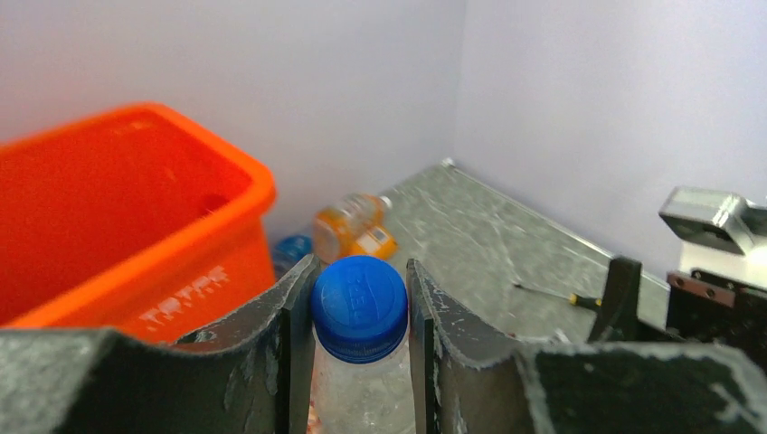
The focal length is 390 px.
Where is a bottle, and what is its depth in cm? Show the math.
Location: (355, 214)
Edge pixels: (331, 206), (361, 235)
Apparent size = sqrt((361 - 331)^2 + (235 - 206)^2) = 42 px
True size: about 7.8 cm
Depth = focal length * true size / apparent size = 390 * 7.8 / 42 = 72.4 cm
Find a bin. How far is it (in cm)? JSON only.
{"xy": [137, 199], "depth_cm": 52.6}
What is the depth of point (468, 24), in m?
0.855
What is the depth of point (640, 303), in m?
0.696
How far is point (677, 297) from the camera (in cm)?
28.8
